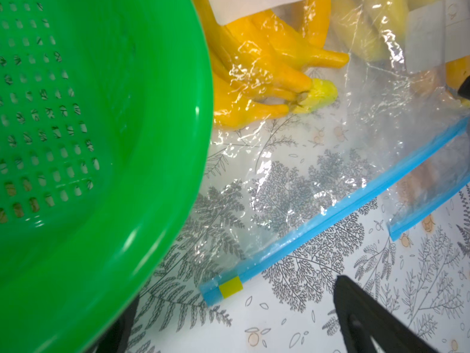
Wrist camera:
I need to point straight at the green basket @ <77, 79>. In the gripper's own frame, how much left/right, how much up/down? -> 9.9 centimeters left, 7.9 centimeters up
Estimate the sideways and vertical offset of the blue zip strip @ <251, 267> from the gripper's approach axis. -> 1.3 centimeters right, 3.4 centimeters down
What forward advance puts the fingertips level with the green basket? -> approx. 7.7 centimeters
